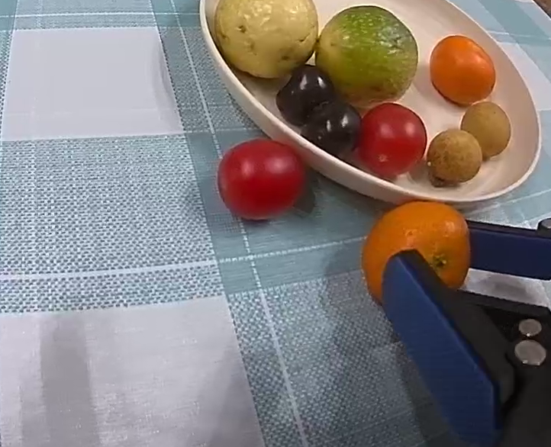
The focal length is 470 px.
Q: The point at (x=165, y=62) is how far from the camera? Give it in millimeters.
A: 211mm
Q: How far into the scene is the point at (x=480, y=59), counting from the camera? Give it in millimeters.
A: 232mm
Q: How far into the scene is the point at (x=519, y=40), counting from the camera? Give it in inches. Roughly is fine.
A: 14in
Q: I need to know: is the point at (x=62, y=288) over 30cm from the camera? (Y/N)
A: N
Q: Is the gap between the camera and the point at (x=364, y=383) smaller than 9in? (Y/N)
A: Y
